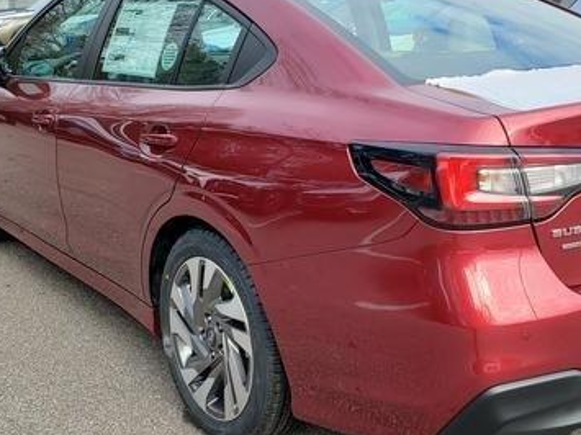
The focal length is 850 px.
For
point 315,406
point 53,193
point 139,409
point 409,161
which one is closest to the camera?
point 409,161

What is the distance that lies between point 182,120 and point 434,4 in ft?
3.32

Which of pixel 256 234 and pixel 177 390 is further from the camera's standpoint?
pixel 177 390

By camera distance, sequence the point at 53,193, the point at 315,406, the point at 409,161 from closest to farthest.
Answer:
the point at 409,161, the point at 315,406, the point at 53,193

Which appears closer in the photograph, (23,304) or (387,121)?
(387,121)

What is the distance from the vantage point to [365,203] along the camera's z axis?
213 cm

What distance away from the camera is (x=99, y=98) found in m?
3.37

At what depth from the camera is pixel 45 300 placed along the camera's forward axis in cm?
425

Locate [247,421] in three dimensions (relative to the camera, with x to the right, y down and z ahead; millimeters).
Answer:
(-130, 638, 2728)

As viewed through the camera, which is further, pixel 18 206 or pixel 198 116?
pixel 18 206

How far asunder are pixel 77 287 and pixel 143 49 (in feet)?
5.25

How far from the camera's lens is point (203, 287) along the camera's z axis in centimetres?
284

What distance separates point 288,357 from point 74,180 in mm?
1517

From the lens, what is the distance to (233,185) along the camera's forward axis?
2552 millimetres

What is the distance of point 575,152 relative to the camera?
6.67ft

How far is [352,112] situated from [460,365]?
72 cm

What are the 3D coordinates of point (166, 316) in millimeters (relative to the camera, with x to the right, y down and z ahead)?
(-439, 350, 3095)

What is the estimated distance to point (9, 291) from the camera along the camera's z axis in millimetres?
4367

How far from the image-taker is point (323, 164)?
2253 mm

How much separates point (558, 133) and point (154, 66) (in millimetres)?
1656

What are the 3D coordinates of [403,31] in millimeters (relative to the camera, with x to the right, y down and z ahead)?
(374, -618, 2764)

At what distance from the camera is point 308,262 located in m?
2.31

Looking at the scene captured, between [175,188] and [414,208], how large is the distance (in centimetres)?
105
